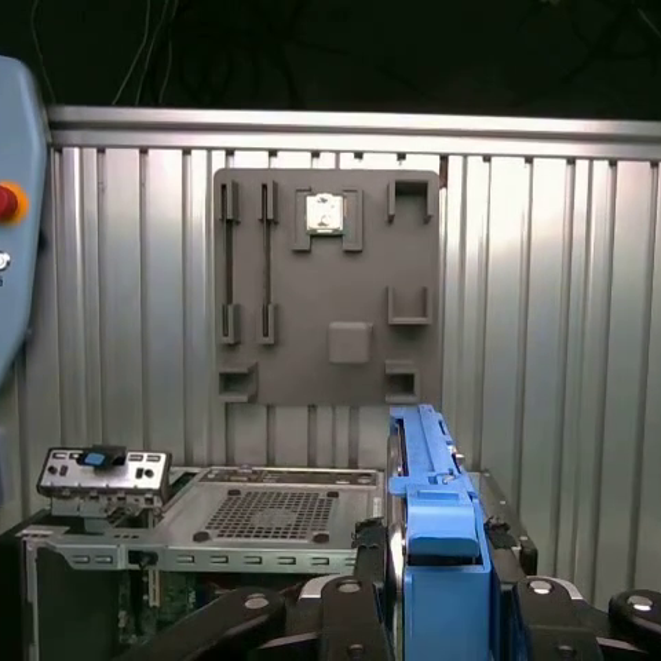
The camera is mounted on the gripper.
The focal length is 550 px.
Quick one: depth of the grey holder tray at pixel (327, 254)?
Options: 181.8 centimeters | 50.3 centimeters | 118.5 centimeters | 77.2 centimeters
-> 50.3 centimeters
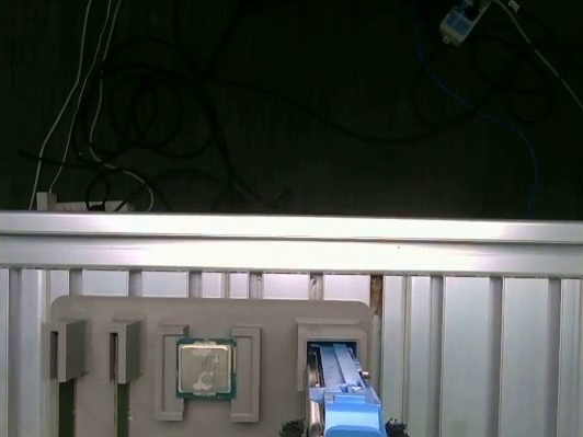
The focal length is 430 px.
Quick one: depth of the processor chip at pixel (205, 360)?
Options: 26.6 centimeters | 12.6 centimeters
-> 26.6 centimeters
